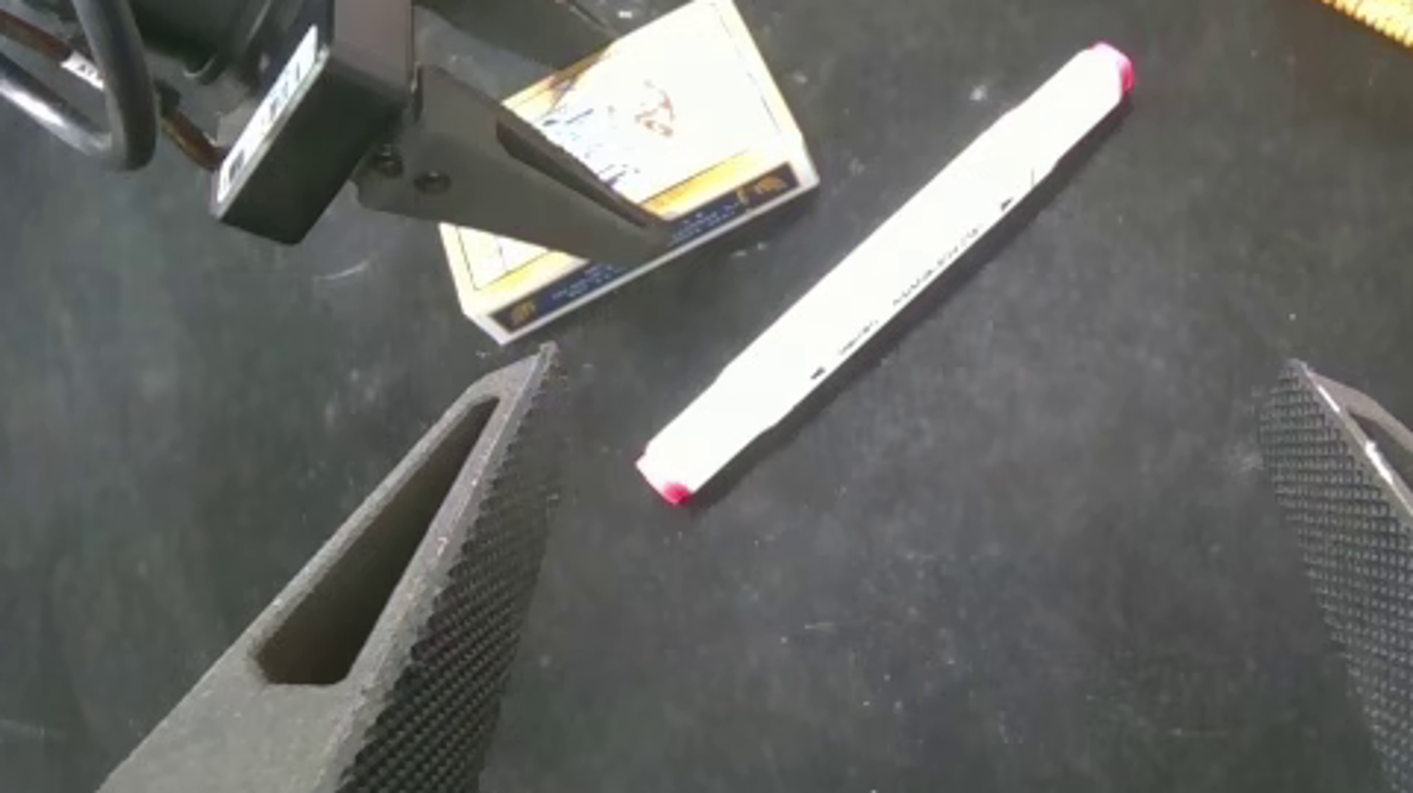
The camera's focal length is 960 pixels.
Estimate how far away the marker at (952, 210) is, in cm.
22.6
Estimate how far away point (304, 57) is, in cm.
16.0
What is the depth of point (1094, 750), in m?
0.184
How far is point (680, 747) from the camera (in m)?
0.204
